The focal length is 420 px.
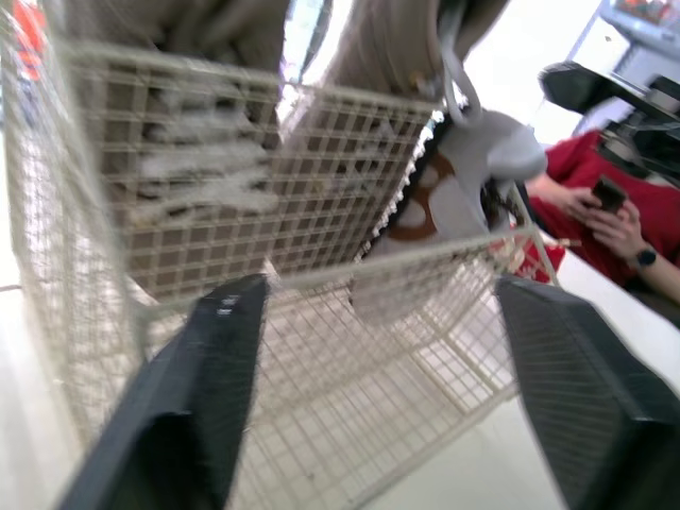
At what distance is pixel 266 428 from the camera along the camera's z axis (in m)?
0.248

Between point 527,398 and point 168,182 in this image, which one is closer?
point 527,398

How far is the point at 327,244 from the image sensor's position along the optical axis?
0.277 metres

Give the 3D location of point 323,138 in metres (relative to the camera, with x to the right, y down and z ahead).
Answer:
(-0.010, -0.063, 0.219)

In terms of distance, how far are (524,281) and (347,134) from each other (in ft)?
0.500

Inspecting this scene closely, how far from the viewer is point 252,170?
0.659 feet

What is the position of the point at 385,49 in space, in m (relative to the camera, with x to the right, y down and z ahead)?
(0.021, -0.104, 0.205)

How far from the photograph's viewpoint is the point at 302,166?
225 millimetres

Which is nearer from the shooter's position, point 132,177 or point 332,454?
point 132,177

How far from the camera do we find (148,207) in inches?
7.15

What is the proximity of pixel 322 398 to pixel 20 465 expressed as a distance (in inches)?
6.36

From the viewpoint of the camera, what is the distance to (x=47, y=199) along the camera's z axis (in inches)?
6.34

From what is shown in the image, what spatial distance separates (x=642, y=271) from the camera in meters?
0.885

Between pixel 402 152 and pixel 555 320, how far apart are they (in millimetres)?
185

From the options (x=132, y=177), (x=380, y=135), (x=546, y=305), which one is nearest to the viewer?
(x=546, y=305)

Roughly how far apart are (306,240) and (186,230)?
8.3cm

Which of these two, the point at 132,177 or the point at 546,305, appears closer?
the point at 546,305

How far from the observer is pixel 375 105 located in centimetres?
21.6

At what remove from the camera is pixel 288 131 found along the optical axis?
20.4 centimetres

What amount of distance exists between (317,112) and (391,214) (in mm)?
83

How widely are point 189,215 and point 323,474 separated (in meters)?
0.162

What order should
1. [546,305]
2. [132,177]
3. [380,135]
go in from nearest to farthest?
[546,305] < [132,177] < [380,135]

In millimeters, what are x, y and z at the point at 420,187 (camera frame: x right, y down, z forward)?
(46, -41, 244)
